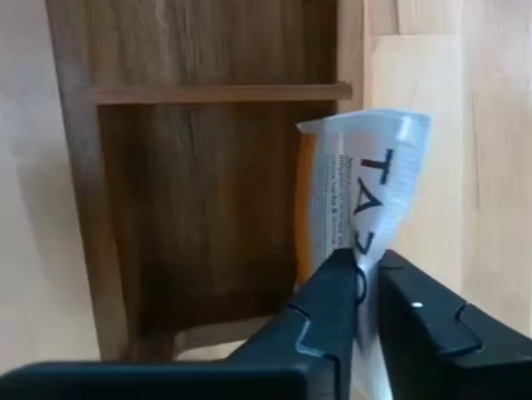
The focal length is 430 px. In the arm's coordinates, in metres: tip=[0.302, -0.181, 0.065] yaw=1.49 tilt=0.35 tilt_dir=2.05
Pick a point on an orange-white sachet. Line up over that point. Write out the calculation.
Orange-white sachet: at (360, 188)
Going straight down, the gripper lands at: (303, 214)
Gap right in the image ≈ -0.006 m (as if seen from straight overhead; perspective puts the point's pixel right of the landing spot)
Gap up in the image ≈ 0.022 m
Image right, in the arm's axes = (cos(yaw), sin(yaw)) = (cos(1.49), sin(1.49)) = (0.081, 0.997)
Image up, in the arm's axes = (-sin(yaw), cos(yaw)) = (-0.997, 0.081)
Move = gap right × image right + gap up × image up = -0.006 × (0.081, 0.997) + 0.022 × (-0.997, 0.081) = (-0.022, -0.004) m
Target = tip + move = (0.302, -0.181) + (-0.022, -0.004) = (0.280, -0.185) m
Distance to move = √((-0.022)² + (-0.004)²) = 0.022 m
Lined up before moving (within 0.02 m)? 0.022 ≥ 0.02, so no
